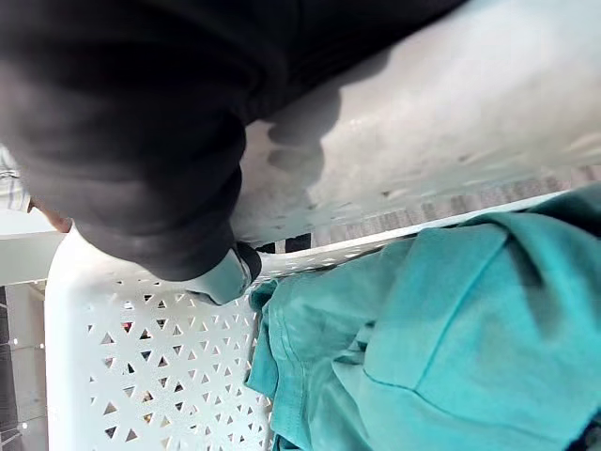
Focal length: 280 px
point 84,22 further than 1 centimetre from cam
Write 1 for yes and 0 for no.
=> 1
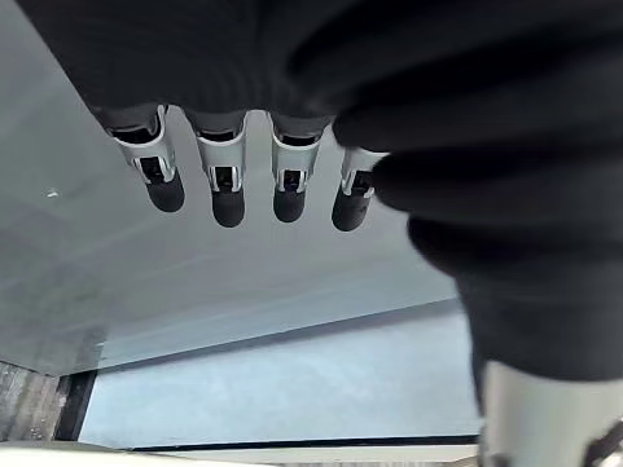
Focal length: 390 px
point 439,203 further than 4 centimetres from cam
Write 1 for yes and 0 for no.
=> 1
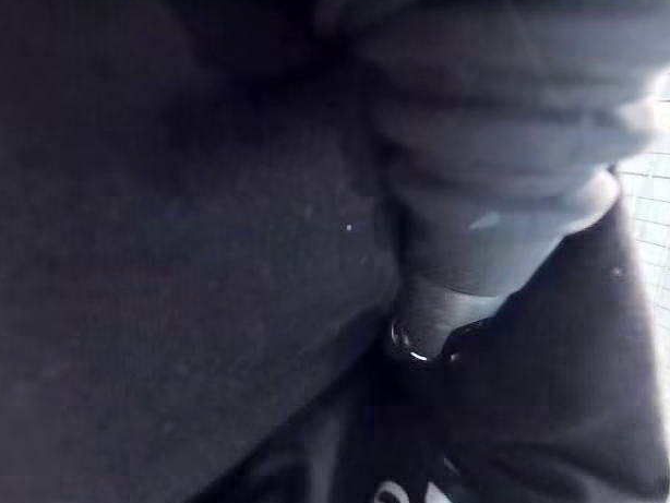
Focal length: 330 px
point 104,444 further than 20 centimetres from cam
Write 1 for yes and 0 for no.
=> 0
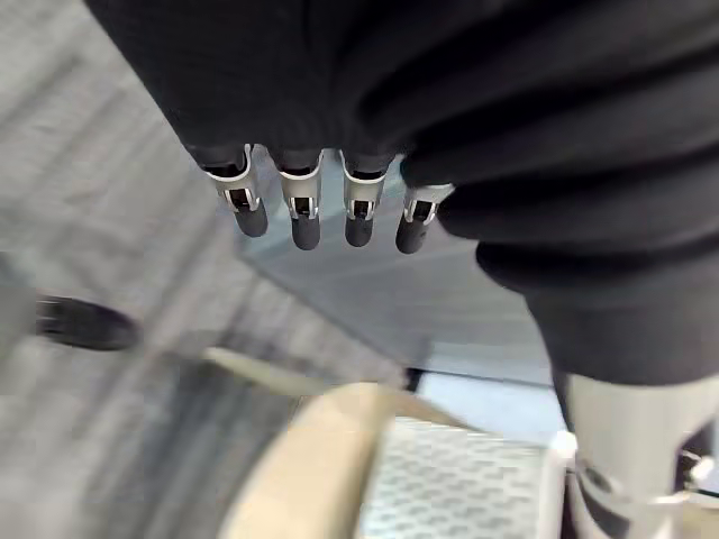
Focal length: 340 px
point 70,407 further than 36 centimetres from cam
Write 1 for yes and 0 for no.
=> 1
